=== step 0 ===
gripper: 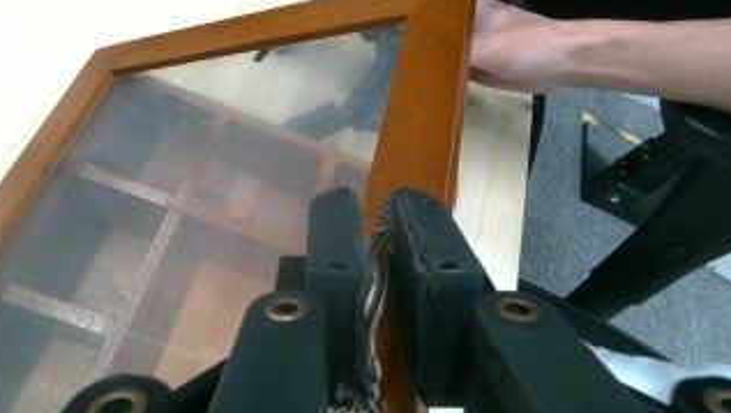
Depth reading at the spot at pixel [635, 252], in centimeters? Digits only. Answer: 51.1
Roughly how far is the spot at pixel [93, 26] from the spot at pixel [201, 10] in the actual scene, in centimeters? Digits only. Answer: 8.1
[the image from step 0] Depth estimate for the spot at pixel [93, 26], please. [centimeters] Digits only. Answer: 33.5
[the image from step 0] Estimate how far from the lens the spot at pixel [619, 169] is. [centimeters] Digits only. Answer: 157.1
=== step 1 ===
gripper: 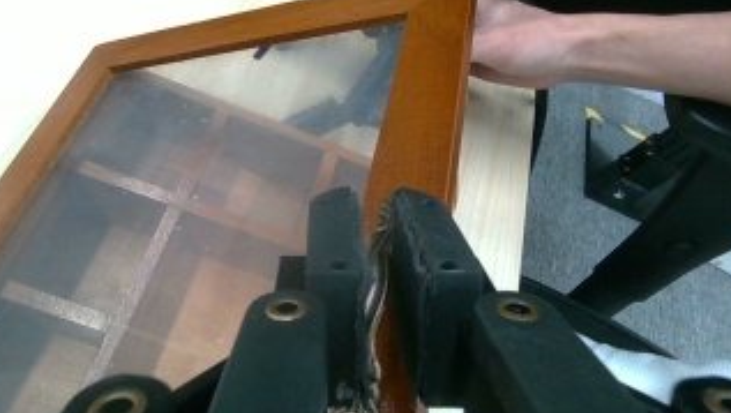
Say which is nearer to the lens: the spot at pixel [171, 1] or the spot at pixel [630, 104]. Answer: spot at pixel [171, 1]
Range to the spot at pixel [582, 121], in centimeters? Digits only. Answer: 166.7
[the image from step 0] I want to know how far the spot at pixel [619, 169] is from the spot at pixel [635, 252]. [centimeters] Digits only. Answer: 118.2
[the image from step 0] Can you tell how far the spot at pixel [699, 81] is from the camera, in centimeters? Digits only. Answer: 33.9
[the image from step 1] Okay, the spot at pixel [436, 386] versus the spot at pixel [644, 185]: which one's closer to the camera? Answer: spot at pixel [436, 386]
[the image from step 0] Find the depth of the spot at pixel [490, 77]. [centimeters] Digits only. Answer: 35.6
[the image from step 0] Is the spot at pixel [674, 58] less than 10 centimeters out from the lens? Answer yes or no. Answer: No.
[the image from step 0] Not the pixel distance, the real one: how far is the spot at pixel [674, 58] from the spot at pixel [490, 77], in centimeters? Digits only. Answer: 11.4
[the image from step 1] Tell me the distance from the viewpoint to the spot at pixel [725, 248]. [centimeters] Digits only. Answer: 47.4
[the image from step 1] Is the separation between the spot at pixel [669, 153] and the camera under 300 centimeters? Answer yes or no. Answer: Yes.
